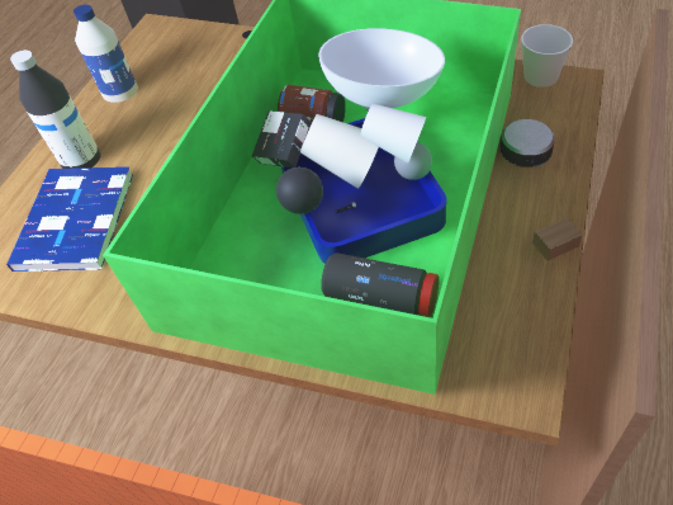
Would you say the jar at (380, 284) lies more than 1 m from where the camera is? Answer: nope
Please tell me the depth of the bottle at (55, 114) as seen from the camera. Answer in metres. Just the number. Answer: 1.059
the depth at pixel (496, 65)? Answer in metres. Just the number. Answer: 1.114
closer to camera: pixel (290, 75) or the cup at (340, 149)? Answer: cup at (340, 149)
